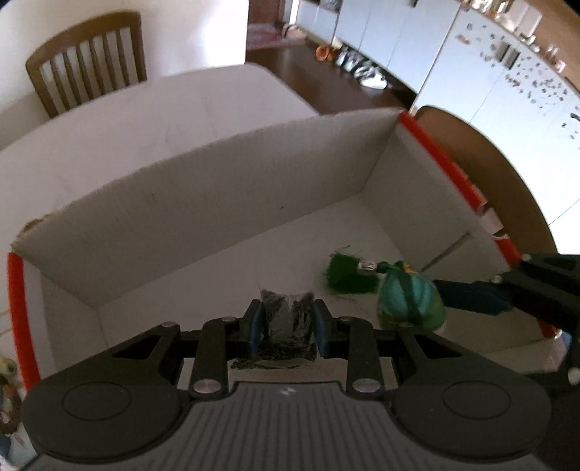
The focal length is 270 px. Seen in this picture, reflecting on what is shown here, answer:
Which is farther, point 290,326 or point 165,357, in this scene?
point 290,326

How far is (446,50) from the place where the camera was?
1.24 metres

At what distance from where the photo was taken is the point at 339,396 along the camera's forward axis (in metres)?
0.06

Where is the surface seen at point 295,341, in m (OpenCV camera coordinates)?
(0.003, 0.047, 0.122)

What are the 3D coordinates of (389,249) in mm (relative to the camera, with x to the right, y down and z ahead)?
(107, 8, 276)

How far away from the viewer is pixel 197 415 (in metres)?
0.05

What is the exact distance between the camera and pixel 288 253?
9.97 inches

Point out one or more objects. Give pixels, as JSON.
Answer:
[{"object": "white cardboard box", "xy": [203, 203]}, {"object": "wooden chair", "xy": [87, 62]}, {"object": "green tassel", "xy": [348, 274]}, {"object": "plush", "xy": [410, 295]}]

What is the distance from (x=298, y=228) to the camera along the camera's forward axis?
267 millimetres

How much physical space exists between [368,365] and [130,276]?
20.8 centimetres

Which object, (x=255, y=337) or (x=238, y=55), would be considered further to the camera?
(x=238, y=55)

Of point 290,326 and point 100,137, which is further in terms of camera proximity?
point 100,137

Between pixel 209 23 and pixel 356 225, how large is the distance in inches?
35.84

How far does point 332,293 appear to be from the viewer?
239mm

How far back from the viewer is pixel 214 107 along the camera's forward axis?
34.1cm

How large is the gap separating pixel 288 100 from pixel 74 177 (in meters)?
0.33

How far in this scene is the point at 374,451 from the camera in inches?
1.49

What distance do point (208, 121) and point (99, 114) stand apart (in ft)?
0.62
